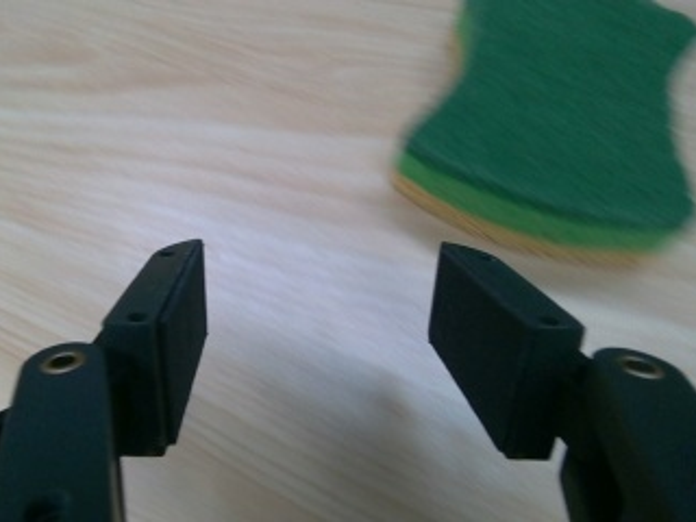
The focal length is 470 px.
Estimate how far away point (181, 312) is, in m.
0.08
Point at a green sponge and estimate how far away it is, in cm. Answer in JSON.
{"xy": [540, 151], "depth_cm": 13.0}
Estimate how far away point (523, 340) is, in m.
0.07
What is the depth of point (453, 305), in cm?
9.3
